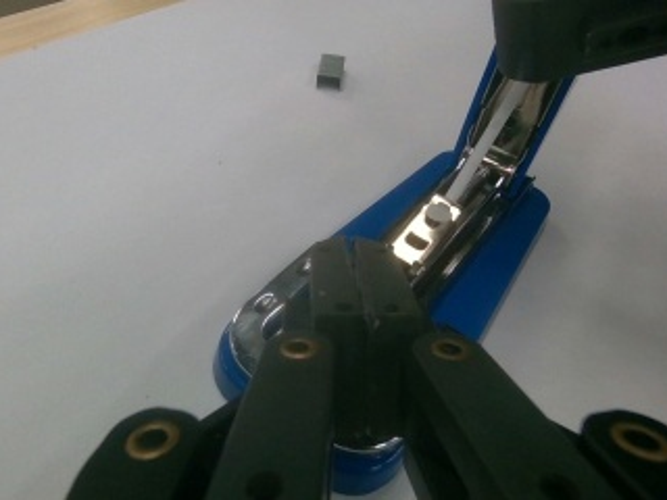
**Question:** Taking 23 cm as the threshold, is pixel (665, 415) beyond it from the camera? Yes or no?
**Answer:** No

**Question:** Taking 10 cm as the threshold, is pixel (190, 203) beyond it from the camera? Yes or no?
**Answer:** Yes

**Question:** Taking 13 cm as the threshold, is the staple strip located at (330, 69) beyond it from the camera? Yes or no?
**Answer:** Yes

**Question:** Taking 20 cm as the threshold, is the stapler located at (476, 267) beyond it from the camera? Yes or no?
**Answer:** No

